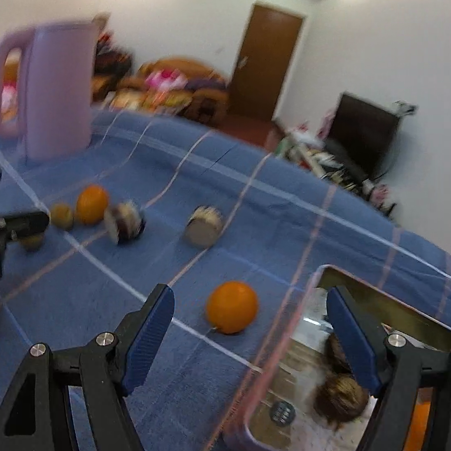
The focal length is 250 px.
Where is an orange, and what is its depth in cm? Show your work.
Pixel: (231, 308)
Endpoints: (213, 325), (251, 288)
Apparent size = sqrt((251 - 213)^2 + (325 - 288)^2) = 53 px
Real size: about 3.8 cm
Depth = focal length * real size / apparent size = 250 * 3.8 / 53 = 17.9 cm
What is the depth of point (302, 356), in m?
0.170
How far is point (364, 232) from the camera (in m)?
0.255
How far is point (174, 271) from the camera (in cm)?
20.8
